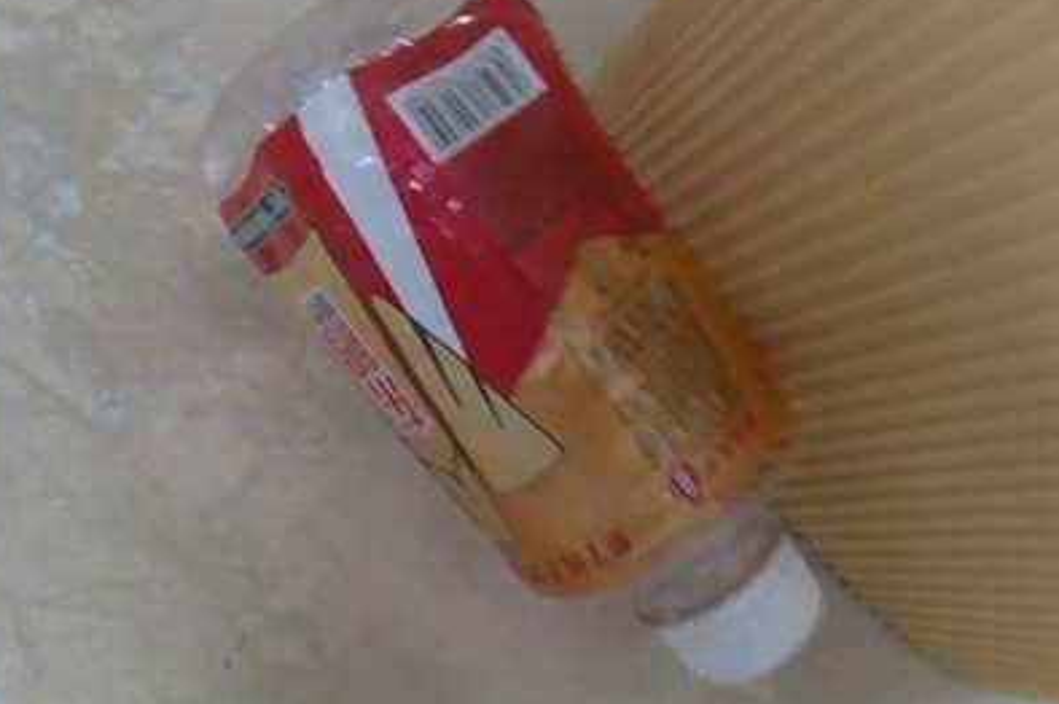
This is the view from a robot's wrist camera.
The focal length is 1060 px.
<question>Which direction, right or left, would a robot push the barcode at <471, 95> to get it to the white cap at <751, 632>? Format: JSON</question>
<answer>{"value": "right"}</answer>
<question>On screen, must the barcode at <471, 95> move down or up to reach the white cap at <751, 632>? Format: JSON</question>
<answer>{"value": "down"}</answer>
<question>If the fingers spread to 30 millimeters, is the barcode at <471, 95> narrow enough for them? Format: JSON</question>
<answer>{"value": true}</answer>
